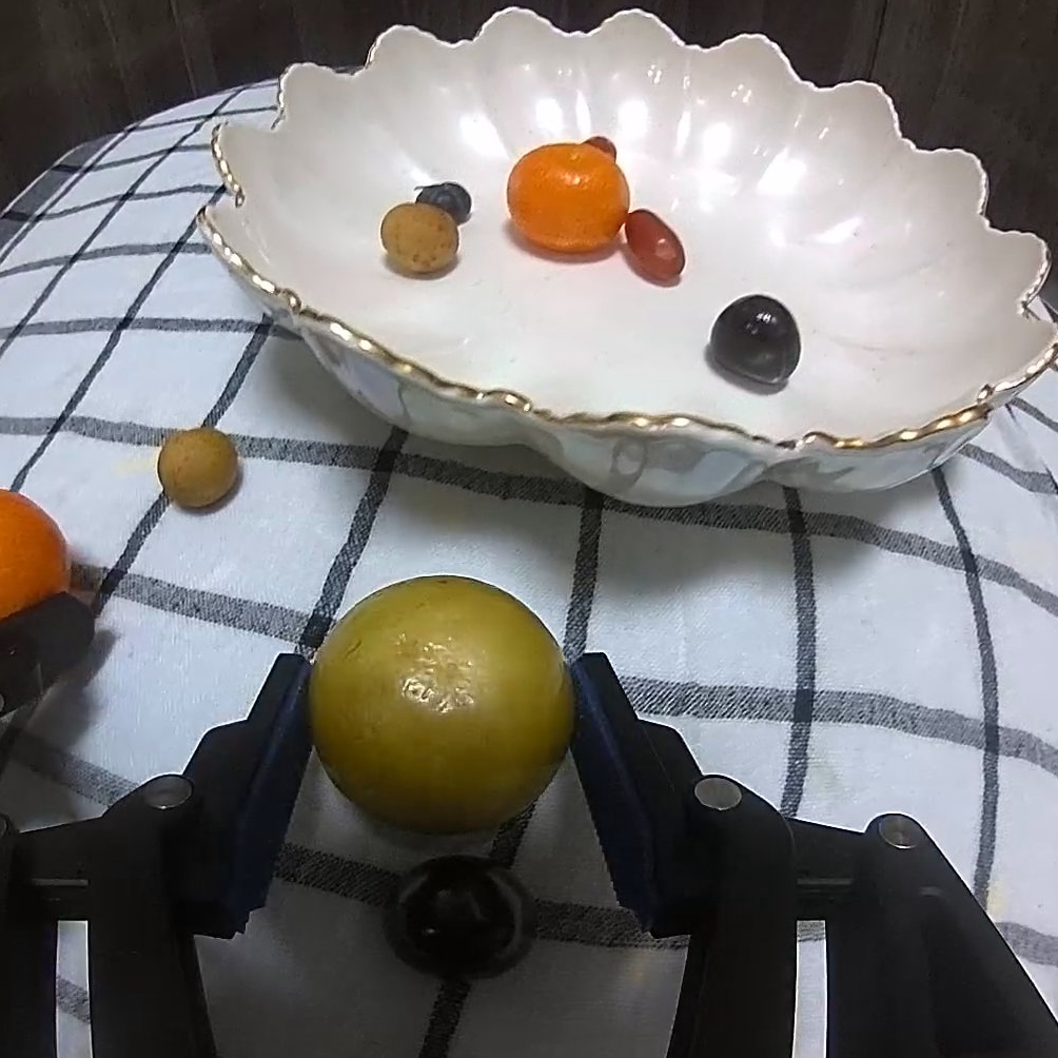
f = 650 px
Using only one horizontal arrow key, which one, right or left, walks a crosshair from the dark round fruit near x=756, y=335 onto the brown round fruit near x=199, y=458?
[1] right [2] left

2

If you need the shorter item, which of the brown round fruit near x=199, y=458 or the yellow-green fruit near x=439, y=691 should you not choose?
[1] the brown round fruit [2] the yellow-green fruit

2

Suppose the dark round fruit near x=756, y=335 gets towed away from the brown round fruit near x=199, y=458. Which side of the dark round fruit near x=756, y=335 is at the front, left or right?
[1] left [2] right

2

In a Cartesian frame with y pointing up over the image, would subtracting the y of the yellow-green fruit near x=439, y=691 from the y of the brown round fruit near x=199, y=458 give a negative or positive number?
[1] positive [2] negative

1

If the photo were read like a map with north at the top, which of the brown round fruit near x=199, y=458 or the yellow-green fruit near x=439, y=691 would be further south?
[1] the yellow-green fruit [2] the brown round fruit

1

